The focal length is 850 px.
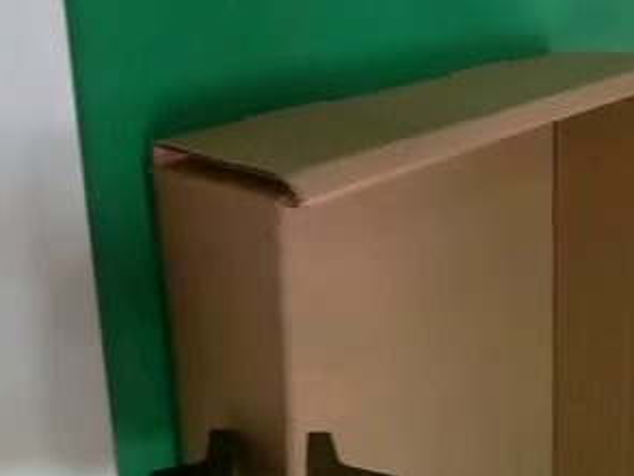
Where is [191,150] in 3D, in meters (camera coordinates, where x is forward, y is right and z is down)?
(0.182, -0.027, -0.019)

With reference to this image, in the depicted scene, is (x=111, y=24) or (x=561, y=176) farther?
(x=561, y=176)

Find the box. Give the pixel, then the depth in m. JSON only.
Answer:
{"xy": [526, 334], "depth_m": 0.329}

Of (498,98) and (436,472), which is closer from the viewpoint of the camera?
(498,98)

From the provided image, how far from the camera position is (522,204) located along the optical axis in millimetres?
311

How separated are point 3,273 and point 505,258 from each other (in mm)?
185

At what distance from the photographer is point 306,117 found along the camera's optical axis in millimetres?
205

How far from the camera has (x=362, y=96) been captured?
0.239 metres

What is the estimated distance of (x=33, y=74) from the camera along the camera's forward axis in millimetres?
175

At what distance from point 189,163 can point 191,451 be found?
0.077m

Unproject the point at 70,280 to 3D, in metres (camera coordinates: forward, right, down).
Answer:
(0.193, -0.057, 0.010)

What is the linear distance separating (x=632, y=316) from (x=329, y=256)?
0.461 feet

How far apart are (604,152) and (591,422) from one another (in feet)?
0.344

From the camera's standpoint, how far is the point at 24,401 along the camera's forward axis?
192mm

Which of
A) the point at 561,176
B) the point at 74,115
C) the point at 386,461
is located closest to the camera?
the point at 74,115

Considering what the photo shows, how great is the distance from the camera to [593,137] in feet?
1.016

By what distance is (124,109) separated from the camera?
0.197m

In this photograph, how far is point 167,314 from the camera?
0.215m
